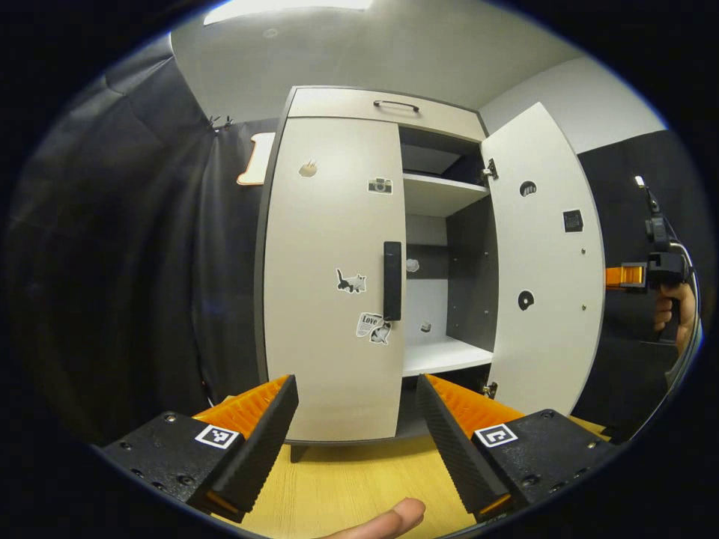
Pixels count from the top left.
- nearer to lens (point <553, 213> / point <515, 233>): point <553, 213>
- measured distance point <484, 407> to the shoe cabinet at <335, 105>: 63.5 cm
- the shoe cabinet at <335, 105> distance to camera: 43.7 cm
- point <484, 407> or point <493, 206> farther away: point <493, 206>
